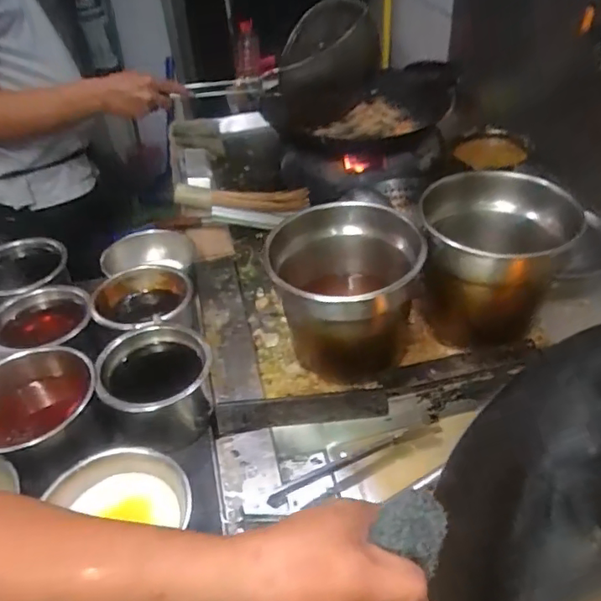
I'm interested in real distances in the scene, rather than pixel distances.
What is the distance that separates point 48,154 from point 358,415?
2.745 ft

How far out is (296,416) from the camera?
79.0 cm

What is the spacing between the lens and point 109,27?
2445 mm

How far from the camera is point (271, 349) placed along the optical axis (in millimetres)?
963

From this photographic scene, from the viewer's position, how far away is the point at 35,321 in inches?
34.73

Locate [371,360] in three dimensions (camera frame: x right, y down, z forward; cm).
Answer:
(10.8, 9.2, 83.1)

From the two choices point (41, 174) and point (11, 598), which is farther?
point (41, 174)

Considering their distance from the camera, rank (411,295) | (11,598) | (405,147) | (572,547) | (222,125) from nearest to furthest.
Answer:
1. (11,598)
2. (572,547)
3. (411,295)
4. (405,147)
5. (222,125)

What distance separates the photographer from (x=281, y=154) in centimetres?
132.9

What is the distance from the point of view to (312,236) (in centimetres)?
90.2

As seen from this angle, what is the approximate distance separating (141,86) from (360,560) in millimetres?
960

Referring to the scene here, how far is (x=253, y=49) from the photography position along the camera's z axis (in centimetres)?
171.6

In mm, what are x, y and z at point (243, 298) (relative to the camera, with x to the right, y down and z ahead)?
(-110, -4, 1037)

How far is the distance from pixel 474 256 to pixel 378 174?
58.8 cm

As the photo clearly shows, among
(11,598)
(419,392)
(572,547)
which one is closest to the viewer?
(11,598)

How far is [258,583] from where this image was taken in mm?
288

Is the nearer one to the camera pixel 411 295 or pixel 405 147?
pixel 411 295

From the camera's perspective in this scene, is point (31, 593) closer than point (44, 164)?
Yes

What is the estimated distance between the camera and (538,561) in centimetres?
42.9

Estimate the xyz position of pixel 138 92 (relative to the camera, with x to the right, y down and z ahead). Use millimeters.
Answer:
(-303, -387, 1014)

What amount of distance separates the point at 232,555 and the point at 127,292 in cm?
70.6

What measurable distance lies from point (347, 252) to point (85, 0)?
210.8 cm

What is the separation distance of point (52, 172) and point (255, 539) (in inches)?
43.40
